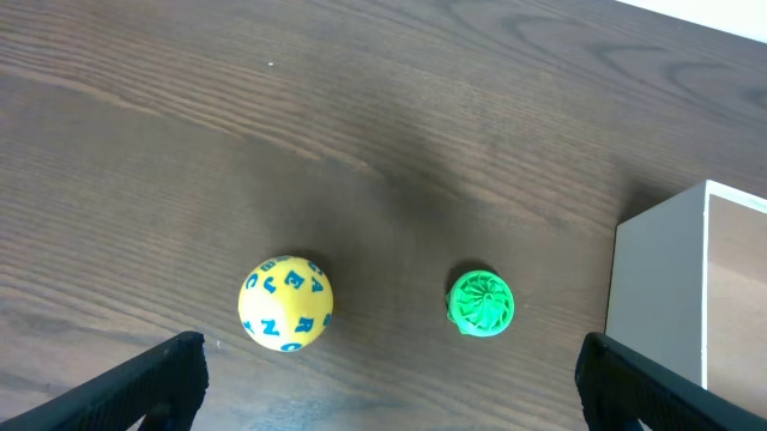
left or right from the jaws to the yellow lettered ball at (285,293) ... Left.
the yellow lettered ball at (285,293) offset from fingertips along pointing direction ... 5.3 inches.
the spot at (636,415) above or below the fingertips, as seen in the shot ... Below.
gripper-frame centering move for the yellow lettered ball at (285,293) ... Left 2.5 inches, down 3.3 inches.
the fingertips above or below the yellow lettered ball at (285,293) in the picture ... Below.
